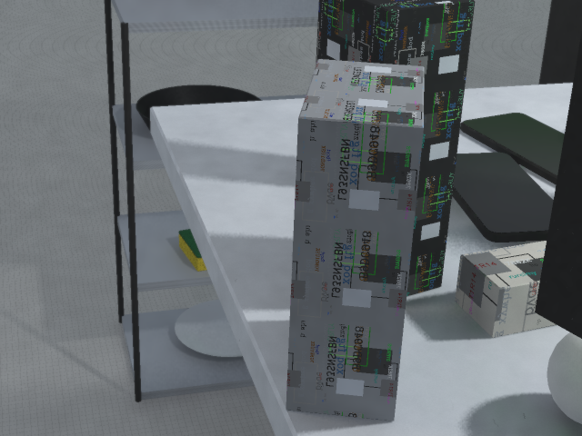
### I'd like the distance from the camera to the box at 353,236. A rough figure will do.
Roughly 0.51 m.

### Quick one: pixel 31,332 nearer the lens than the phone at 520,141?
No.

### In this photo, does pixel 296,58 lie less than 5 m from the point the shot was taken from?
Yes.

### What's the depth to pixel 340,295? A rough figure will do.
Roughly 0.52 m.

